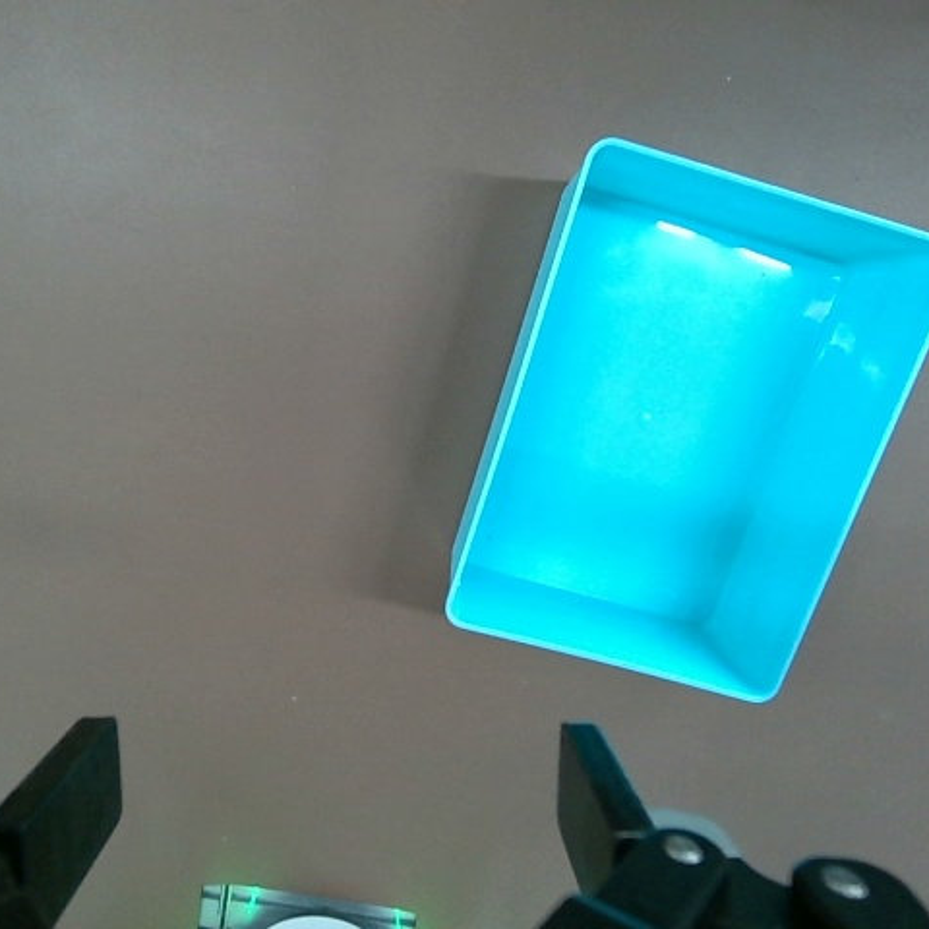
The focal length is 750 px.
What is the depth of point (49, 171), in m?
0.534
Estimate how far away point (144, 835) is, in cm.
65.9
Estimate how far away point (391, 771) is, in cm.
64.3
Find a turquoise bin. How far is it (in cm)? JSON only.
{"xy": [728, 329], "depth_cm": 55.5}
